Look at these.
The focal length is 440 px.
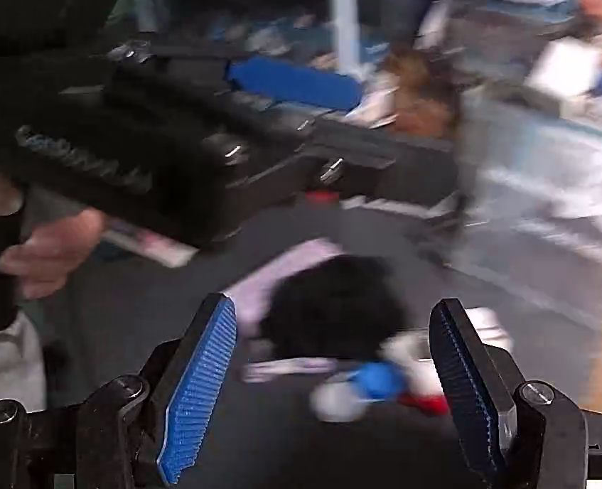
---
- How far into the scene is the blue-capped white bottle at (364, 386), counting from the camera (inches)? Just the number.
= 12.0
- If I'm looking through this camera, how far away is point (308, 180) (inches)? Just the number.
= 4.4
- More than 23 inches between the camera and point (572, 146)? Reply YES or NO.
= NO.
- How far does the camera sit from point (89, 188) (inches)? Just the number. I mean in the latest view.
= 3.4
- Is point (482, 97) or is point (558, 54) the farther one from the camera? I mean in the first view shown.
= point (482, 97)
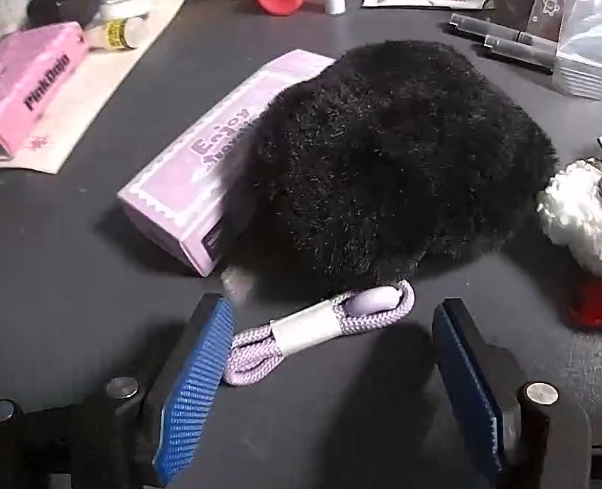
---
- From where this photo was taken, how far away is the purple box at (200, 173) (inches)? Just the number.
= 5.9
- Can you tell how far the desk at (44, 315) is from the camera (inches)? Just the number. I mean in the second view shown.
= 6.3
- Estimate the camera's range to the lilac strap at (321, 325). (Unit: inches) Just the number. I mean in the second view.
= 5.1
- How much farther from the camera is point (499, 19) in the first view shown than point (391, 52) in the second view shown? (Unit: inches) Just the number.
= 7.9
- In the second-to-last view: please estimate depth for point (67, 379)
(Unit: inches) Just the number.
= 13.3
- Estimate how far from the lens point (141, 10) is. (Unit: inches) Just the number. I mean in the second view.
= 10.3
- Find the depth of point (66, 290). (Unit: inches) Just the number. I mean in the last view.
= 6.5
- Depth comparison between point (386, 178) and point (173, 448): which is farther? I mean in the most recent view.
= point (386, 178)
